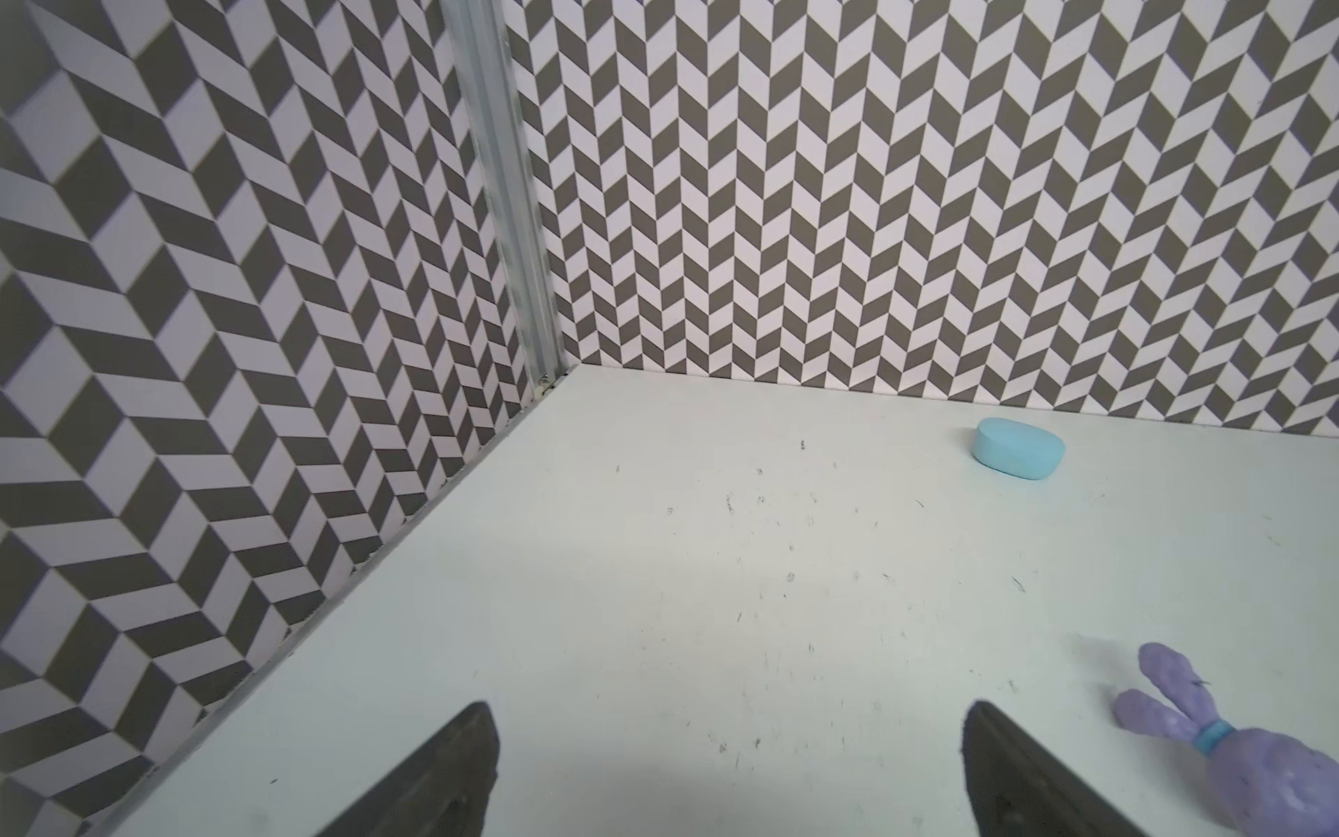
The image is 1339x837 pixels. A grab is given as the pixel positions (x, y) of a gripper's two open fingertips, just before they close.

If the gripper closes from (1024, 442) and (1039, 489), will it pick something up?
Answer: Yes

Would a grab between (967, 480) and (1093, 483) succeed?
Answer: No

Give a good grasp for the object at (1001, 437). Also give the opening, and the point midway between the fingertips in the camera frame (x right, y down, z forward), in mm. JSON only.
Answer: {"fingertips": [[957, 437], [1077, 486]], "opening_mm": 86, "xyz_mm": [225, 0, 361]}

